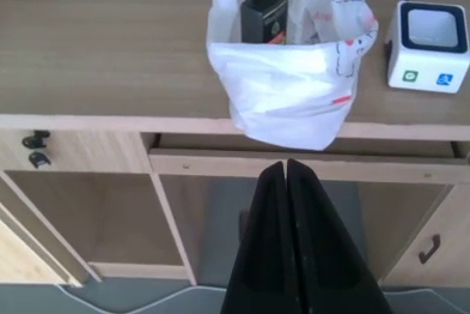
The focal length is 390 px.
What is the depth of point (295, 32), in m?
0.617
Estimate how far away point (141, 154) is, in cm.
60.7
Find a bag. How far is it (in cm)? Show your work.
Pixel: (288, 77)
Edge pixels: (209, 59), (360, 59)
Size in the image = 360 - 209 = 151 px
Physical size: about 18.6 cm
Depth = focal length * physical size / size in the image = 390 * 18.6 / 151 = 48.0 cm
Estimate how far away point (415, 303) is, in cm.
110.3
